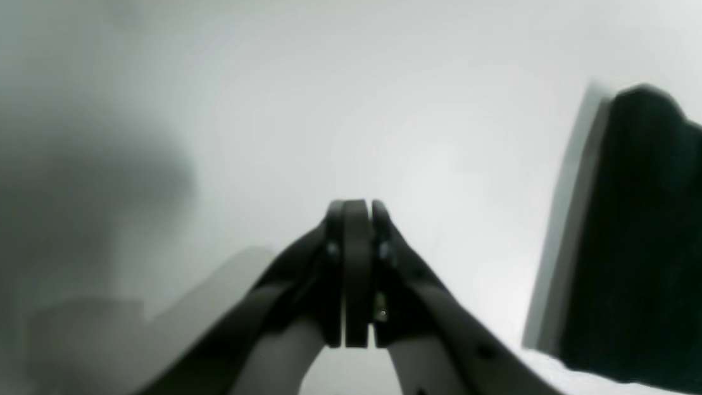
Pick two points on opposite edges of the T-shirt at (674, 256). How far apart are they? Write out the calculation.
Real size ≈ 17.3 cm
Edge pixels: (652, 385), (697, 126)
Size in the image = √((697 - 652)² + (385 - 126)²) = 263 px
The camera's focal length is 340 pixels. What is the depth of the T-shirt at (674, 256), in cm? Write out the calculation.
Depth = focal length × real size / size in the image = 340 × 17.3 / 263 = 22.4 cm
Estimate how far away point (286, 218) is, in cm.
19.2
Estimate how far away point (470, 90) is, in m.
0.208
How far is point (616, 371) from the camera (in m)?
0.220
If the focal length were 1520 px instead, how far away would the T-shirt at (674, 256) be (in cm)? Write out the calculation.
Depth = focal length × real size / size in the image = 1520 × 17.3 / 263 = 100.0 cm
